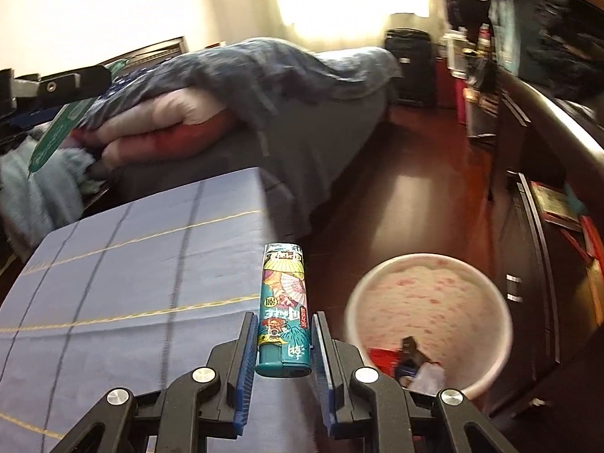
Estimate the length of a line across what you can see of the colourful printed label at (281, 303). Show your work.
Real size ≈ 2.0 cm
Opposite edges: (260, 303), (306, 303)
Size in pixels = 306 - 260 = 46 px
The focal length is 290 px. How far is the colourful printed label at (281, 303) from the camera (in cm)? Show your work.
Depth = focal length · real size / size in pixels = 290 · 2.0 / 46 = 12.6 cm
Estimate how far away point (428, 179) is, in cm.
130.6
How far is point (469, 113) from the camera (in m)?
1.494
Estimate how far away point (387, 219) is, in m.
1.135
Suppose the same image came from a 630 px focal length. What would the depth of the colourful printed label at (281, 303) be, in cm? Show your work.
Depth = focal length · real size / size in pixels = 630 · 2.0 / 46 = 27.4 cm
